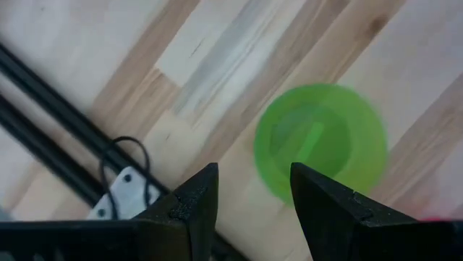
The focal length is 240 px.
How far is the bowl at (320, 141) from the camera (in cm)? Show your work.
Actual size ≈ 14.7 cm
Edge pixels: (254, 153), (384, 131)
Size in pixels = √((384 − 254)² + (153 − 131)²) = 132 px
Depth = focal length × actual size / size in pixels = 240 × 14.7 / 132 = 26.7 cm
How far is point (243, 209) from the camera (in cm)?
28.4
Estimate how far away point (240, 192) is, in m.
0.282
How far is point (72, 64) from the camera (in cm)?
29.0
